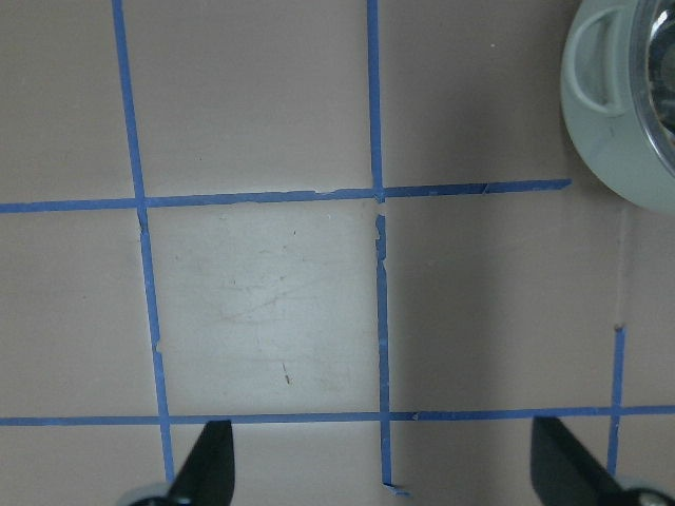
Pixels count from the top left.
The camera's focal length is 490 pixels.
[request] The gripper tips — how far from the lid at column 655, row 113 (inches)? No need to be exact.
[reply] 13
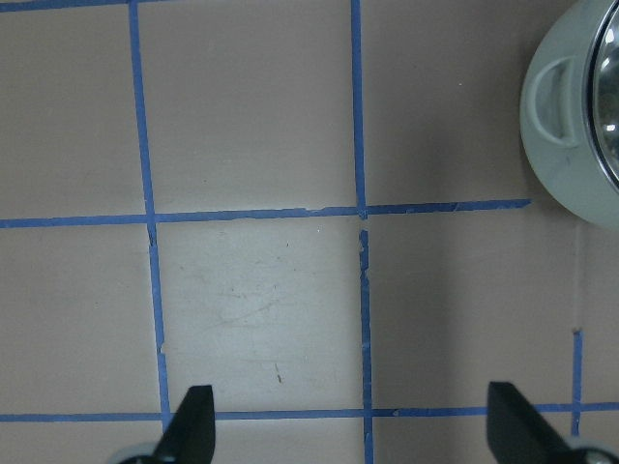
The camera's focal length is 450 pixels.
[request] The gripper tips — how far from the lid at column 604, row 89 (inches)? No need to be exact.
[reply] 14
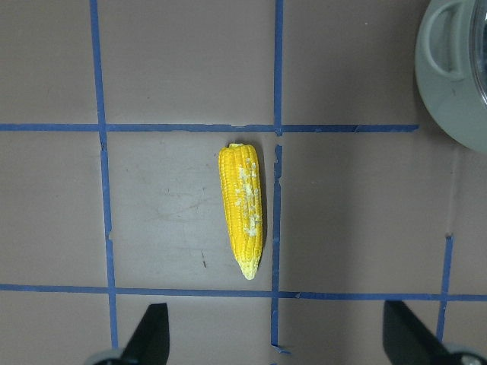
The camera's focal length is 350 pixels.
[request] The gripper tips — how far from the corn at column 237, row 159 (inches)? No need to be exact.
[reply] 12
